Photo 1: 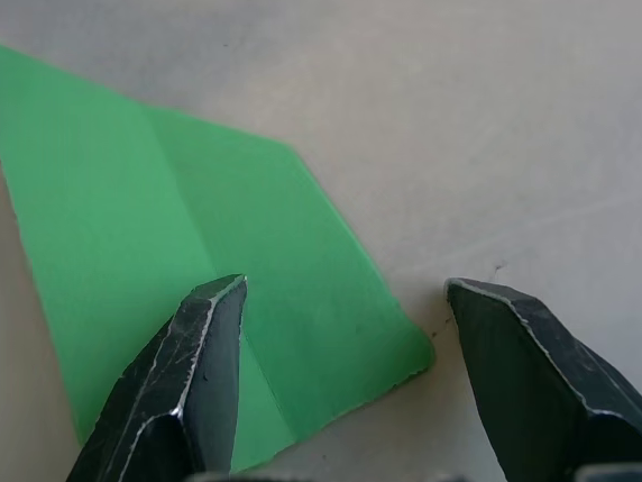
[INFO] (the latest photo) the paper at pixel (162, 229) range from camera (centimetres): 12.1
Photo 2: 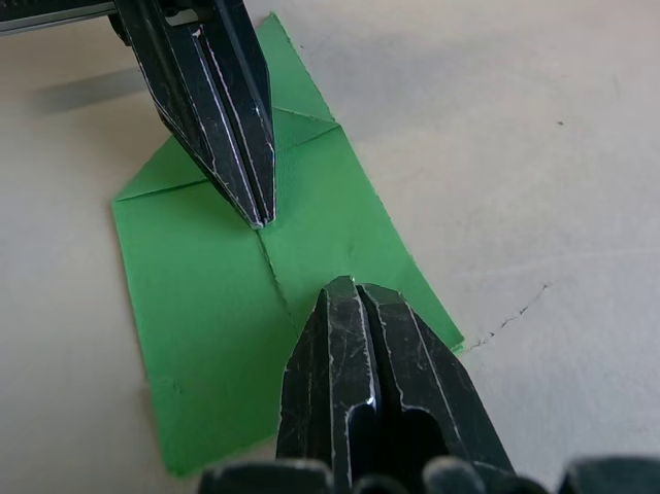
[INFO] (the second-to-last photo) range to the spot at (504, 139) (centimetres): 11.7
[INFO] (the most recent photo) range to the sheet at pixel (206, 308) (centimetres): 10.5
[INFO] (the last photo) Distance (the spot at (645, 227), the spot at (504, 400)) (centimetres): 7.0
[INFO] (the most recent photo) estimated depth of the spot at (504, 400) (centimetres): 9.6
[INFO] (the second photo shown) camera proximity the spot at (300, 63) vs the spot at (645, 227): spot at (645, 227)
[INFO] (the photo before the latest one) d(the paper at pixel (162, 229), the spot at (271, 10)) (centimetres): 9.2
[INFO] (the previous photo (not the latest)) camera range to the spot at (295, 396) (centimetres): 10.2
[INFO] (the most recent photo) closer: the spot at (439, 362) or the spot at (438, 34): spot at (439, 362)
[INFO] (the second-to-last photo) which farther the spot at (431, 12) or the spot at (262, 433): spot at (431, 12)
